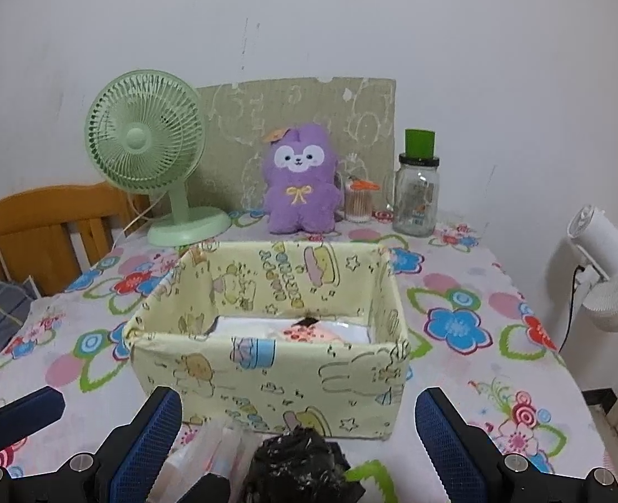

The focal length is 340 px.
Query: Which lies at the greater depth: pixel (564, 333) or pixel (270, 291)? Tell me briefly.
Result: Pixel (564, 333).
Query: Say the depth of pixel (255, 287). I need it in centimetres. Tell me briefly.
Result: 34.5cm or so.
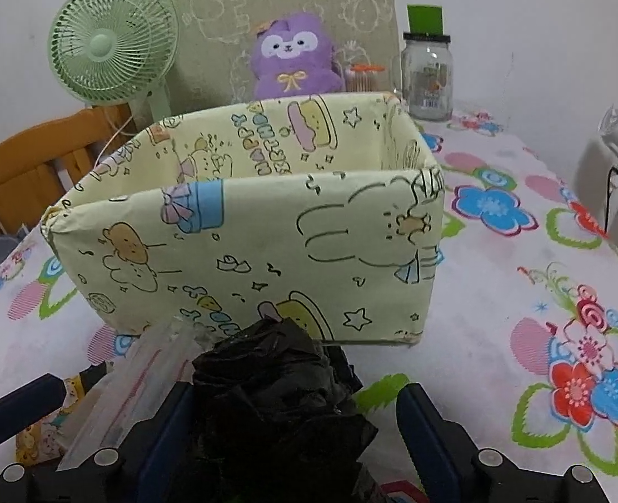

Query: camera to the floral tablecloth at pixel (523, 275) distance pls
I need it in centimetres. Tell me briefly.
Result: 20.3cm or so.
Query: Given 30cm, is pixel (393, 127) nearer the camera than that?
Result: Yes
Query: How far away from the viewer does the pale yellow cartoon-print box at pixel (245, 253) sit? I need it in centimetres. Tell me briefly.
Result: 14.1cm, roughly.
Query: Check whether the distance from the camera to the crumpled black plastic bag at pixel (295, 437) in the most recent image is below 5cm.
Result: No
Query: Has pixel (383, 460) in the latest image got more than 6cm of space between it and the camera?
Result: Yes
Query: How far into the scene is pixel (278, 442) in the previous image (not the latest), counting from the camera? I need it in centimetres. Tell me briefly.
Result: Pixel (278, 442) in the previous image (not the latest) sits about 16.6cm away.
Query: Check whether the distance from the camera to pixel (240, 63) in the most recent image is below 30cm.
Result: No
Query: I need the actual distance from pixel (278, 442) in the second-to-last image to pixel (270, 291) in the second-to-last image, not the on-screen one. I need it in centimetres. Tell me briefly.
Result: Estimated: 19.1cm.
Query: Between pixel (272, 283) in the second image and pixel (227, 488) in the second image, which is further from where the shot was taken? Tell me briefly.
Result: Pixel (272, 283) in the second image lies farther out.
